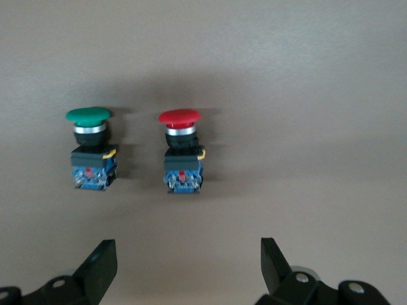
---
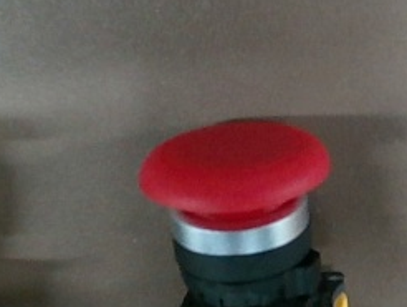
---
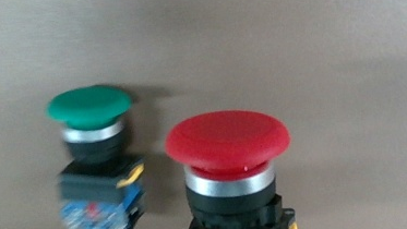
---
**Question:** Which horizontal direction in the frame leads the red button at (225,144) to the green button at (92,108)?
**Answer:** left

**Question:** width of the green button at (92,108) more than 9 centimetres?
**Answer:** no

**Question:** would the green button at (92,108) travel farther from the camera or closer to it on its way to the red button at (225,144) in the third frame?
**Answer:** closer

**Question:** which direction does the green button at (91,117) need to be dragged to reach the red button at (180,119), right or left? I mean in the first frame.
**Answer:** right

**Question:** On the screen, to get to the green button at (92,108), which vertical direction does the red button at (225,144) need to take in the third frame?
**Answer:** up

